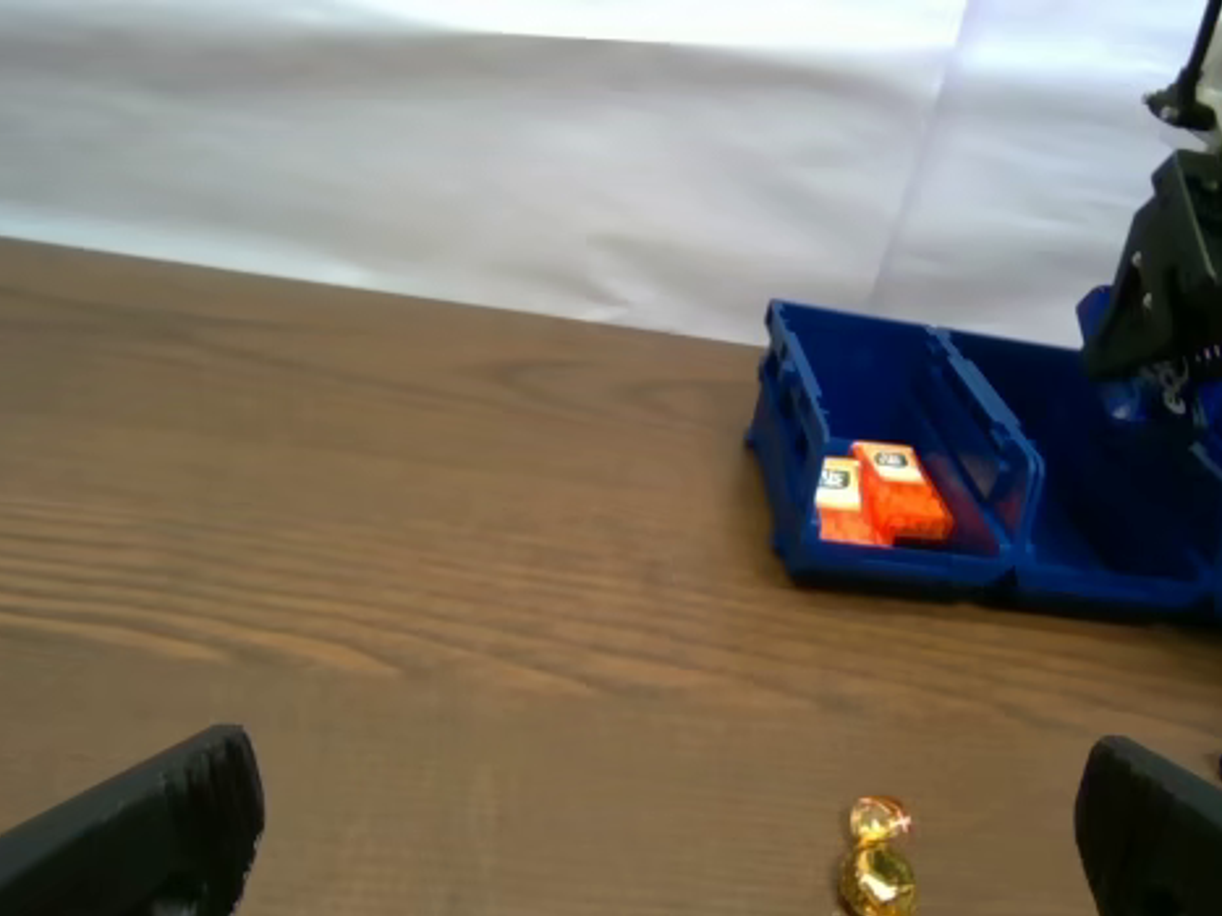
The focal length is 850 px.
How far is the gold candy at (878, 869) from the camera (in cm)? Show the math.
Real size ≈ 2.1 cm
Opposite edges: (844, 873), (910, 867)
Apparent size = √((910 - 844)² + (873 - 867)²) = 66 px
Distance from the camera = focal length · real size / apparent size = 850 · 2.1 / 66 = 27.0 cm
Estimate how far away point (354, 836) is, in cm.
25.6
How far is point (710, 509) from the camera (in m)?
0.437
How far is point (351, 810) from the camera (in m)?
0.263
